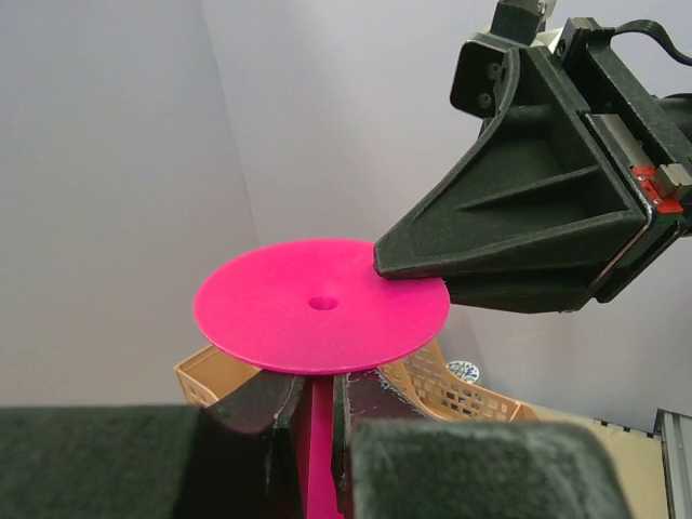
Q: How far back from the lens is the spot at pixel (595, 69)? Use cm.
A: 15.5 cm.
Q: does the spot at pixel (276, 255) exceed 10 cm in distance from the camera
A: Yes.
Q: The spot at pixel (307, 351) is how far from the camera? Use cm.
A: 10.0 cm.
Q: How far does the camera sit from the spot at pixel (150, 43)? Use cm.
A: 64.0 cm.
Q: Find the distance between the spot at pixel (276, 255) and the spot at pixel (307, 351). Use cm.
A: 5.3 cm.
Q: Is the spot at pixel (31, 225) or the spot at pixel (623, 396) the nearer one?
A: The spot at pixel (31, 225).
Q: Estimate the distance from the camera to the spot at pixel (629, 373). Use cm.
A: 63.0 cm.
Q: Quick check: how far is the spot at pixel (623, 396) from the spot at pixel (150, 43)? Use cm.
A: 91.4 cm.
